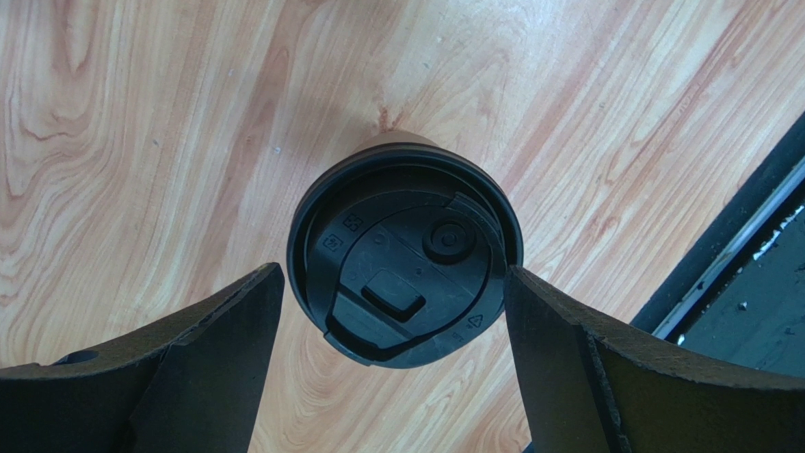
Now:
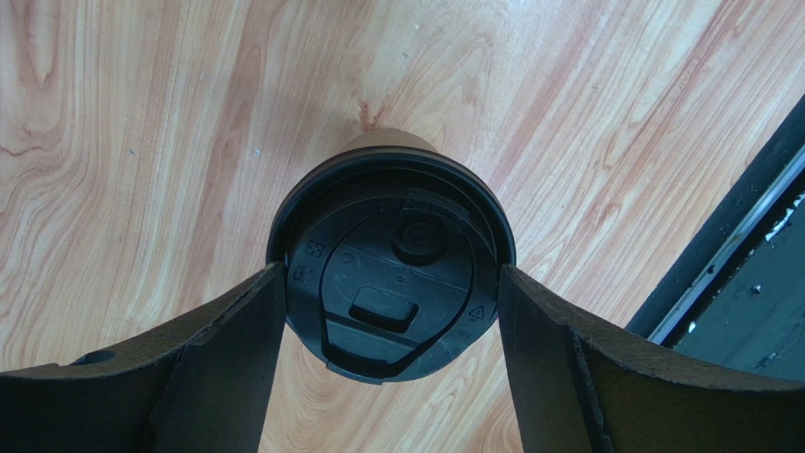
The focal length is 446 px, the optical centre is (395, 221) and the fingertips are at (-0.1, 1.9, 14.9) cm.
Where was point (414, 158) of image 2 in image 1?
[439, 157]
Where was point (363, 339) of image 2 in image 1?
[364, 319]
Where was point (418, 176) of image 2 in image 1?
[442, 175]
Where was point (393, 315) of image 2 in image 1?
[397, 304]
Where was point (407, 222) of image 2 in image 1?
[439, 222]
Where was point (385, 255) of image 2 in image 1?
[414, 246]
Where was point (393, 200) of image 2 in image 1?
[423, 194]
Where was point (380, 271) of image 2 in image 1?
[404, 259]
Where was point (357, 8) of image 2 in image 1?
[384, 18]
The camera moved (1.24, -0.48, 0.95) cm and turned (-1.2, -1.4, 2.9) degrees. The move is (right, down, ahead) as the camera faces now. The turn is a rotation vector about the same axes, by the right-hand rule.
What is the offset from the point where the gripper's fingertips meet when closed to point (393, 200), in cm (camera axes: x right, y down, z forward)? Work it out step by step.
Same point in image 1: (423, 194)
Lens distortion: small
Without the rotation = (423, 194) rotated by (1.2, 1.4, -2.9) degrees = (432, 183)
Parallax in x = 432 − 393 = 39 px
Pixels from centre = 432 − 395 = 37 px
Depth = (focal length × move right − pixels from centre × move ahead) ÷ parallax = (446 × 1.24 − 37 × 0.95) ÷ 39 = (553.04 − 35.15) ÷ 39 = 517.89 ÷ 39 = 13.3 cm
Right of the camera = (x − centre x) × depth ÷ focal length = (393 − 395) × 13.3 ÷ 446 = -0.1 cm
Down from the camera = (y − centre y) × depth ÷ focal length = (200 − 221) × 13.3 ÷ 446 = -0.6 cm
From the fingertips = (right, down, depth) − fingertips = (-0.1, -0.6, 13.3) − (-0.1, 1.9, 14.9) = (0.0, -2.5, -1.6) cm
Between the fingers? no
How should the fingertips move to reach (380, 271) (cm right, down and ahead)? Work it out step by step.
Same point in image 1: (404, 259)
Lens distortion: small
Without the rotation = (404, 259) rotated by (1.2, 1.4, -2.9) degrees = (417, 249)
Parallax in x = 417 − 380 = 37 px
Pixels from centre = 417 − 395 = 22 px
Depth = (focal length × move right − pixels from centre × move ahead) ÷ parallax = (446 × 1.24 − 22 × 0.95) ÷ 37 = (553.04 − 20.9) ÷ 37 = 532.14 ÷ 37 = 14.4 cm
Right of the camera = (x − centre x) × depth ÷ focal length = (380 − 395) × 14.4 ÷ 446 = -0.5 cm
Down from the camera = (y − centre y) × depth ÷ focal length = (271 − 221) × 14.4 ÷ 446 = 1.6 cm
From the fingertips = (right, down, depth) − fingertips = (-0.5, 1.6, 14.4) − (-0.1, 1.9, 14.9) = (-0.4, -0.3, -0.5) cm
Between the fingers? yes
